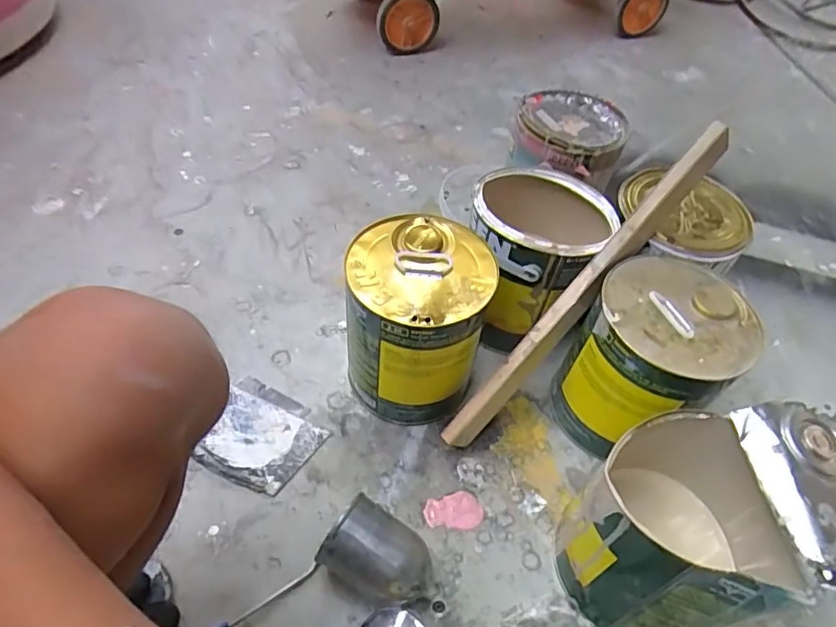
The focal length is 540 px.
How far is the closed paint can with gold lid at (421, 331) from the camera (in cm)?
64.8
